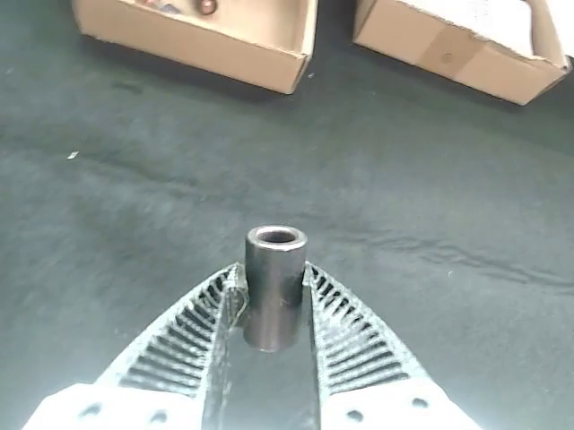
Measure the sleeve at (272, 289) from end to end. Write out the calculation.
Physical span ≈ 4.0 cm
Edges: (269, 352), (277, 226)
Span in pixels = √((277 - 269)² + (352 - 226)²) = 126 px
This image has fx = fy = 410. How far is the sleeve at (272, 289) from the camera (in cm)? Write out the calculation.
Distance from the camera = focal length · physical span / span in pixels = 410 · 4.0 / 126 = 13.0 cm
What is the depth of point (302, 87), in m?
0.324
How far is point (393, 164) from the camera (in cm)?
31.5
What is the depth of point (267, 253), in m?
0.115
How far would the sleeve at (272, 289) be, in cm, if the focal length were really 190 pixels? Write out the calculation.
Distance from the camera = focal length · physical span / span in pixels = 190 · 4.0 / 126 = 6.0 cm
